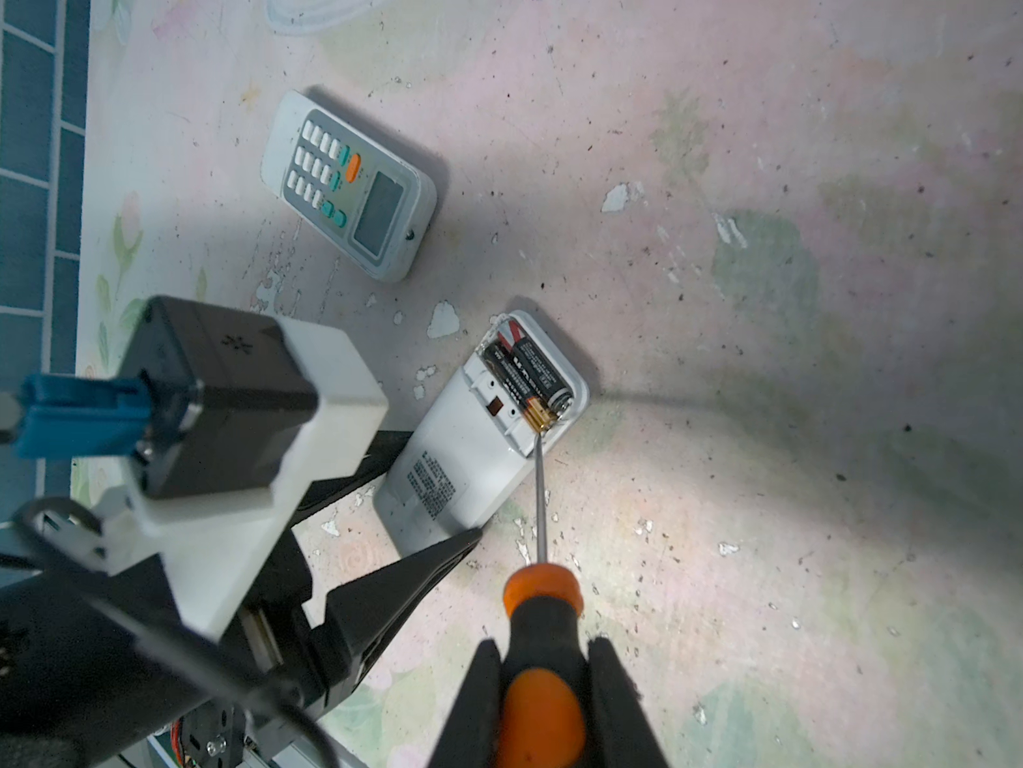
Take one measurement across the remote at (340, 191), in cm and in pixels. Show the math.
True span: about 5.6 cm
Endpoints: (317, 228), (374, 141)
Span in the image = sqrt((374 - 317)^2 + (228 - 141)^2) = 104 px
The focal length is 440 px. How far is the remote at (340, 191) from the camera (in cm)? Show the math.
Distance from the camera = focal length * true span / span in the image = 440 * 5.6 / 104 = 23.7 cm
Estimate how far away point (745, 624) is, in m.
0.164
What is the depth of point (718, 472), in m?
0.168
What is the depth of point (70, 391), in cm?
8.1
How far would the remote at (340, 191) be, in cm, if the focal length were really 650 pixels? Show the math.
Distance from the camera = focal length * true span / span in the image = 650 * 5.6 / 104 = 35.0 cm
